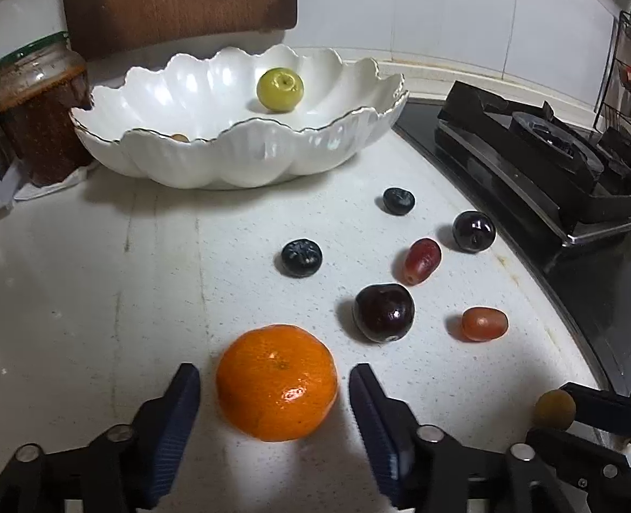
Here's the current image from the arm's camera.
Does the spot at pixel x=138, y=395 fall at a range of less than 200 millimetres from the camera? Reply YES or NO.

YES

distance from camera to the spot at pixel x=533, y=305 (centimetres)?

17.5 centimetres

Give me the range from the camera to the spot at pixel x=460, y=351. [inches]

5.9 inches

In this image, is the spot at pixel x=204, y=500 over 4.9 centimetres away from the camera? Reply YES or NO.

YES

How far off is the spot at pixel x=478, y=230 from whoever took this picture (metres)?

0.190 metres

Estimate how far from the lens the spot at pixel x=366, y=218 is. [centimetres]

21.9 centimetres

